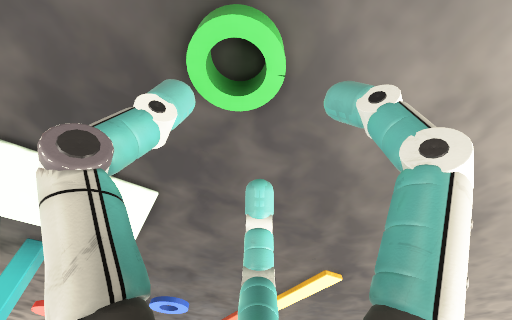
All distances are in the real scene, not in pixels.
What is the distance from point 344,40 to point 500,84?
0.104 m

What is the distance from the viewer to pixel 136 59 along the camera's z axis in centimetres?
15.2

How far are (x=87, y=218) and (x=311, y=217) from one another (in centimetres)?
23.2

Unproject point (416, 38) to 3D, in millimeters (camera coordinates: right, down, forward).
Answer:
(87, -66, 140)

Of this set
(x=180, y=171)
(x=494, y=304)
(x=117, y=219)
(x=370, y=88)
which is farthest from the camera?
(x=494, y=304)

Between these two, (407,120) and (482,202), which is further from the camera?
(482,202)

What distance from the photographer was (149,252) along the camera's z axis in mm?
321

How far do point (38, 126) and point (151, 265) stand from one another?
0.756ft

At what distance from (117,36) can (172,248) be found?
24.5cm

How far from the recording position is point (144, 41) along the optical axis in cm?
14.5

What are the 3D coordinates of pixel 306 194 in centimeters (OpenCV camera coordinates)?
(4.6, 3.1, 23.5)

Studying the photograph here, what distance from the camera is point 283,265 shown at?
0.338m

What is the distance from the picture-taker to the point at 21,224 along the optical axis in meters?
0.281

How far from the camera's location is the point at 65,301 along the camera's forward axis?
0.144 feet

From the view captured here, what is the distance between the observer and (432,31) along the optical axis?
0.138 meters

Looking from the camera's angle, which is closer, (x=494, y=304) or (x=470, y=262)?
(x=470, y=262)

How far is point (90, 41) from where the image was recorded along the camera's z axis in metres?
0.145

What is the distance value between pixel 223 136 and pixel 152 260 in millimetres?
235

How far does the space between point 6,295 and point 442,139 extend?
38.6 centimetres

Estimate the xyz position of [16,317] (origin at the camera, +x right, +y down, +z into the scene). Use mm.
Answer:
(-494, 325, 533)

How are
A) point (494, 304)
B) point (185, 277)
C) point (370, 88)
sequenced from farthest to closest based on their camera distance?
point (494, 304) → point (185, 277) → point (370, 88)

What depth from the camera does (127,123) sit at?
0.242 ft

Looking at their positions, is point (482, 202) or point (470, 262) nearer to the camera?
point (482, 202)
